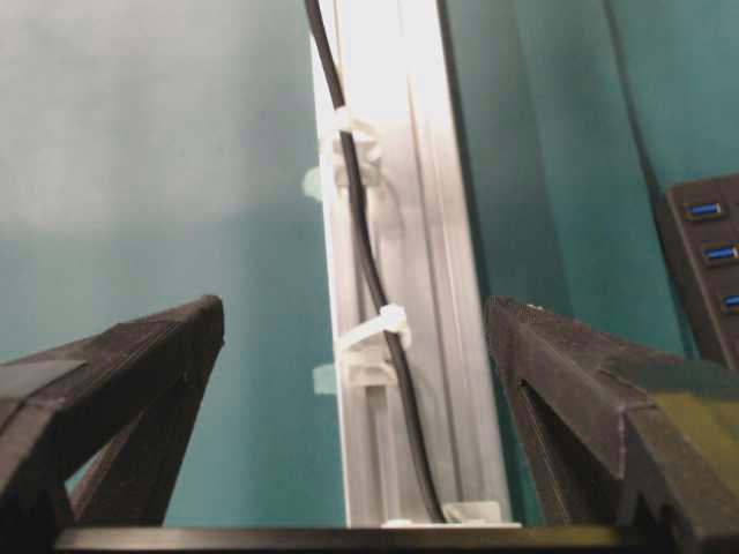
1. Compare the depth of the spot at (x=368, y=307) and the spot at (x=162, y=70); which is closer to the camera?
The spot at (x=368, y=307)
2. The spot at (x=691, y=461) and the spot at (x=551, y=124): how much farther off is the second one in cm?
28.4 cm
3. dist the spot at (x=551, y=124) to the spot at (x=22, y=329) in cm?
25.9 cm
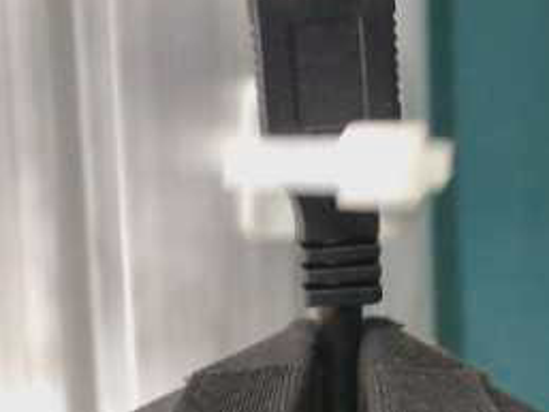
4. Compare the depth of the spot at (x=351, y=289) and the spot at (x=488, y=210); which is closer to the camera?
The spot at (x=351, y=289)
5. The spot at (x=353, y=250) and the spot at (x=159, y=381): how much farther off is the second one in cm?
2.8 cm
6. dist the spot at (x=353, y=250) to the spot at (x=159, y=381) in cm?
4.1 cm
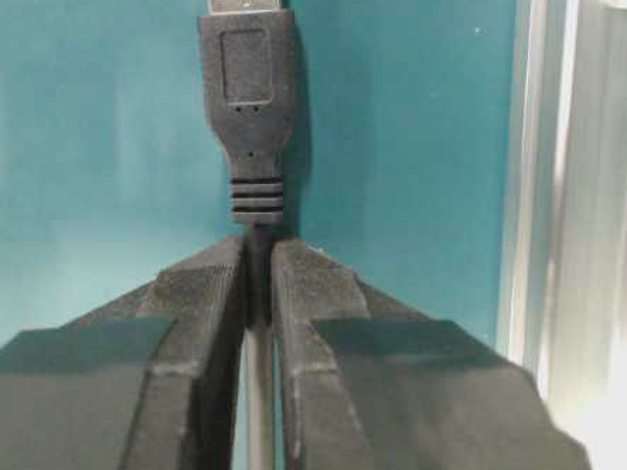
7. Compare the depth of the spot at (x=484, y=53) and the spot at (x=597, y=87); which is closer to the camera?
The spot at (x=597, y=87)
8. The spot at (x=593, y=115) and the spot at (x=282, y=108): how much farther off is the second one in cm?
2.6 cm
9. dist the spot at (x=282, y=108) to the spot at (x=484, y=53) in cm?
3.4 cm
